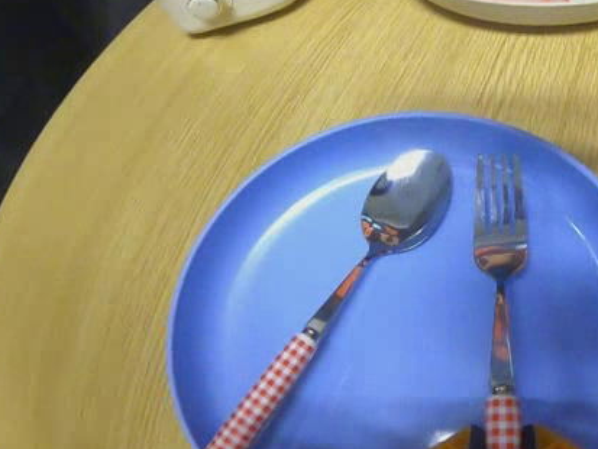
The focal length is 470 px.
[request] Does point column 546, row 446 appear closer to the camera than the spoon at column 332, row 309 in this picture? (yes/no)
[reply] yes
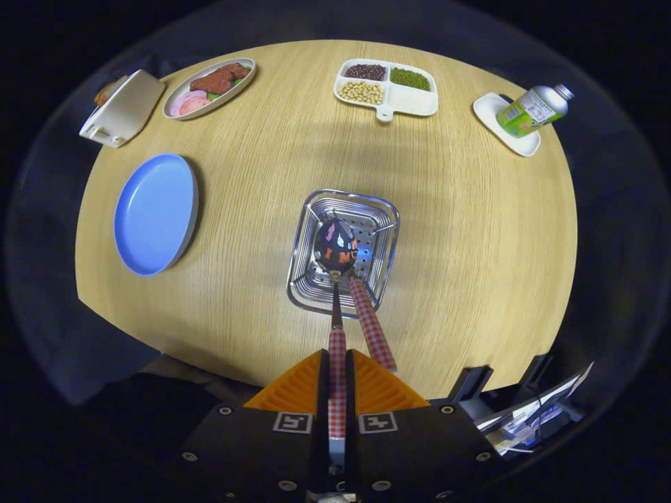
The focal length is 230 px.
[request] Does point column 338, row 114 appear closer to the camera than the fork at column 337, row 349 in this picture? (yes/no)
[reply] no
